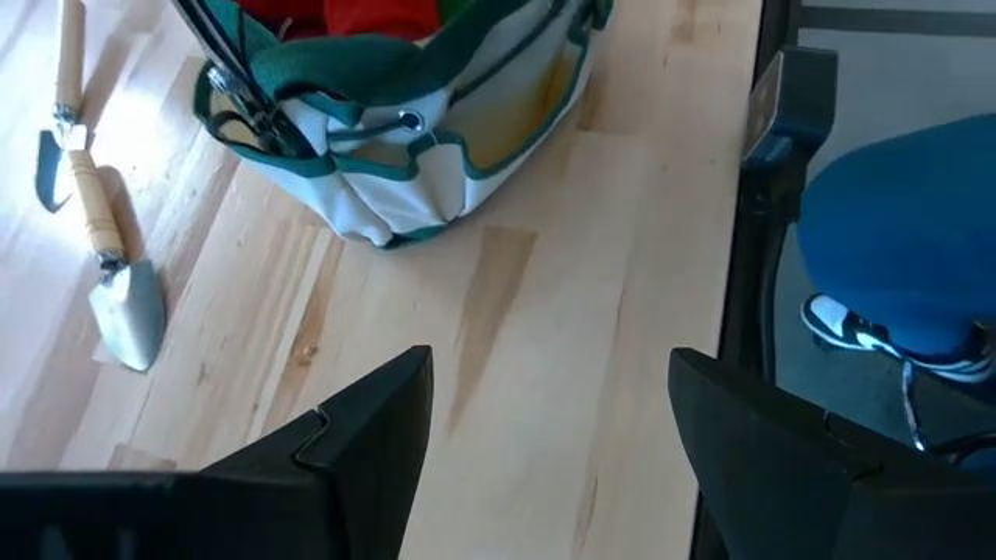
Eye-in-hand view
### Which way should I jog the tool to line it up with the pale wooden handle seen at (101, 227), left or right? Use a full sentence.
For alignment with the pale wooden handle seen at (101, 227), the direction of travel is left.

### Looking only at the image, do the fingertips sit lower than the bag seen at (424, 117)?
Yes.

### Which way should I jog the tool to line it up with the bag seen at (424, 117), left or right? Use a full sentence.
For alignment with the bag seen at (424, 117), the direction of travel is left.

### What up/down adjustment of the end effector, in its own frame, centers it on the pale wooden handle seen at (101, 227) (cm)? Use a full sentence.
The up/down move of the end effector in its own frame that lines it up with the pale wooden handle seen at (101, 227) is 2.2 centimetres down.

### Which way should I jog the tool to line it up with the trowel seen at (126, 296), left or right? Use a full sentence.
For alignment with the trowel seen at (126, 296), the direction of travel is left.

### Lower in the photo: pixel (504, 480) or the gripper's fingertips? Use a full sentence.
In the photo, pixel (504, 480) appears lower than the gripper's fingertips.

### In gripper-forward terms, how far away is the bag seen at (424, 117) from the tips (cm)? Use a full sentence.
Looking down the gripper's axis, the fingertips are behind the bag seen at (424, 117) by 9.7 centimetres.

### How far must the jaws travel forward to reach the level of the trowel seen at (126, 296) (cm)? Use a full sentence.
Looking down the gripper's axis, the fingertips are behind the trowel seen at (126, 296) by 19.8 centimetres.

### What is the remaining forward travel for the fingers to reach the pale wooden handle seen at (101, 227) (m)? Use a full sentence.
The forward offset of the pale wooden handle seen at (101, 227) from the gripper's fingertips along the tool axis is 0.224 metres.

